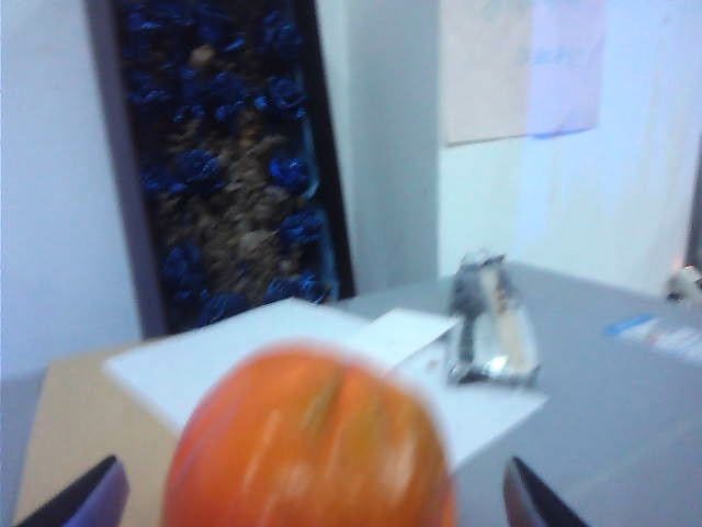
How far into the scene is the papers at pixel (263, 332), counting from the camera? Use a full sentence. The papers at pixel (263, 332) has a depth from the camera of 34.2 cm.
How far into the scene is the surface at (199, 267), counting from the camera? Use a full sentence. The surface at (199, 267) has a depth from the camera of 49.5 cm.
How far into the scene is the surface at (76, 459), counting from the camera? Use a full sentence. The surface at (76, 459) has a depth from the camera of 21.5 cm.
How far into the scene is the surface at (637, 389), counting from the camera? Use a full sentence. The surface at (637, 389) has a depth from the camera of 25.7 cm.
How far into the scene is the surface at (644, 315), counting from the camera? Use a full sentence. The surface at (644, 315) has a depth from the camera of 35.2 cm.
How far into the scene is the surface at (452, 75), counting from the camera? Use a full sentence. The surface at (452, 75) has a depth from the camera of 54.9 cm.
